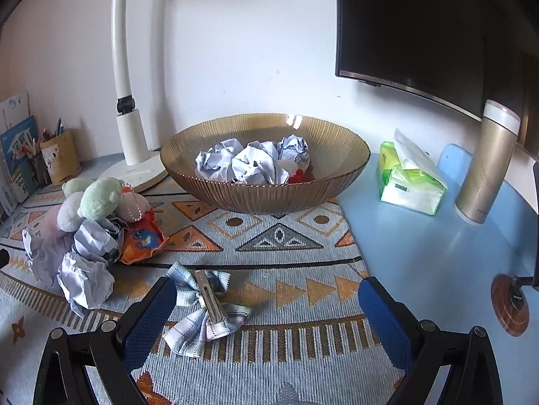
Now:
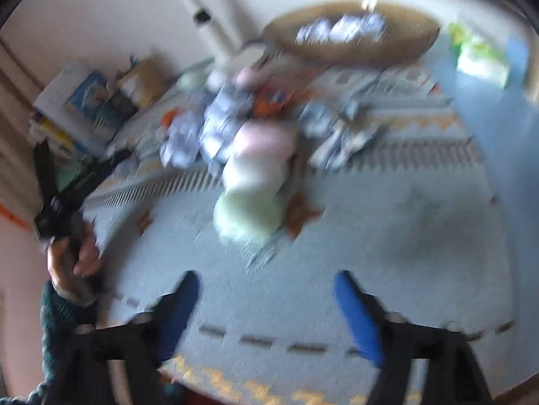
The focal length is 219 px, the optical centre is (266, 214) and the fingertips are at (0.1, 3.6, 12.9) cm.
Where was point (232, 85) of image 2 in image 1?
[101, 215]
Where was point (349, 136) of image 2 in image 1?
[211, 319]
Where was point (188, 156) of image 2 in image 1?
[53, 282]
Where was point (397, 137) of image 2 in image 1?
[276, 319]
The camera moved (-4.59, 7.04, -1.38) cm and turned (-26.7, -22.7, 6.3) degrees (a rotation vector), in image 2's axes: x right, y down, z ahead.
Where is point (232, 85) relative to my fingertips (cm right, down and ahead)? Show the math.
Same point in image 1: (101, 215)
Lens distortion: too large to triangulate
Depth by eye: about 20.4 cm
Right of the camera: about -3.6 cm
Down from the camera: about -13.9 cm
Offset = (right, down, depth) - fingertips = (-3.6, -13.9, 20.4) - (0.1, 3.6, 12.9) = (-3.7, -17.5, 7.5) cm
Between the fingers? no
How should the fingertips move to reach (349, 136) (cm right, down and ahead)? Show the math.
Same point in image 1: (211, 319)
Lens distortion: too large to triangulate
Depth by eye: about 17.5 cm
Right of the camera: about 7.4 cm
Down from the camera: about -6.9 cm
Offset = (right, down, depth) - fingertips = (7.4, -6.9, 17.5) - (0.1, 3.6, 12.9) = (7.3, -10.5, 4.6) cm
Between the fingers? no
